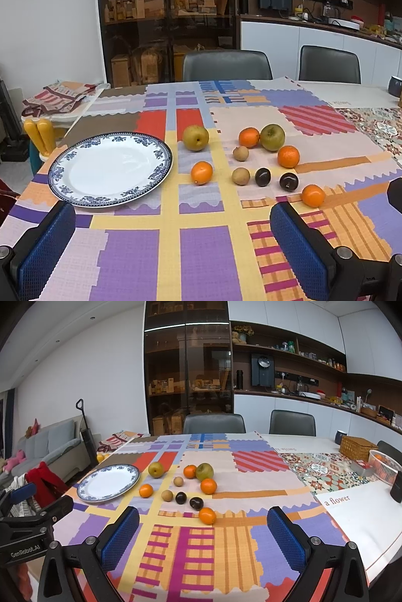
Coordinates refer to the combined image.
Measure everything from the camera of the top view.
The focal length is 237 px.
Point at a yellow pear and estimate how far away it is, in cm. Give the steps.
Pixel: (195, 137)
Edges: (182, 138), (209, 138)
Apparent span = 209 − 182 = 27 px
Real span ≈ 4.9 cm
Depth = focal length × real span ÷ apparent span = 237 × 4.9 ÷ 27 = 43.0 cm
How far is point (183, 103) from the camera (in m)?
0.669
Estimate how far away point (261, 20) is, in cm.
120.2
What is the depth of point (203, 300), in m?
0.195
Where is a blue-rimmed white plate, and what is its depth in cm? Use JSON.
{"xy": [72, 194], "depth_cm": 32.9}
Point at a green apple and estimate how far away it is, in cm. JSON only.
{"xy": [272, 137], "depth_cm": 40.0}
